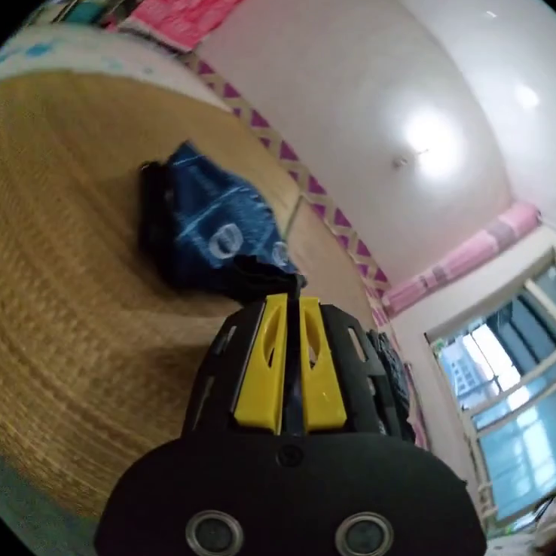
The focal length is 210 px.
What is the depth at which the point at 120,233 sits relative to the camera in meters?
0.286

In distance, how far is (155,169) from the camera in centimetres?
35.0

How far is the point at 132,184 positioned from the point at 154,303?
26.1 centimetres

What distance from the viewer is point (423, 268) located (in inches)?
86.54

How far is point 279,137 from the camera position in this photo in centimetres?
183.2

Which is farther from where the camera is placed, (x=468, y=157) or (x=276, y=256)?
(x=468, y=157)

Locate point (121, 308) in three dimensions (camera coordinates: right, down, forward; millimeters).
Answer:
(-206, 36, 236)

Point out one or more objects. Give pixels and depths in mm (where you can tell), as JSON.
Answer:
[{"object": "folded blue garment", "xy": [223, 234], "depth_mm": 362}, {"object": "woven mat", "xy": [45, 303]}, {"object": "black jeans", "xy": [264, 279]}]

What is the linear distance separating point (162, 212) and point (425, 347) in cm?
224.0

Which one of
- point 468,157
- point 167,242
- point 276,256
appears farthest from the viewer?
point 468,157

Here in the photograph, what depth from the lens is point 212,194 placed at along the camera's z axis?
1.235ft

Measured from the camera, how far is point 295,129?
177.8 cm

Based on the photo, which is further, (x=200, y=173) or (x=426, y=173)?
(x=426, y=173)

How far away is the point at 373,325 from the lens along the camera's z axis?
1367mm

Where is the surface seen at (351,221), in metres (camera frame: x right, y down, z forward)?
(0.775, -0.619, 2.156)

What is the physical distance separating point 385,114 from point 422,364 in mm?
2377

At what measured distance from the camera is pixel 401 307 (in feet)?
7.137

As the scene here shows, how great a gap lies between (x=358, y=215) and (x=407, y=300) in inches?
43.63
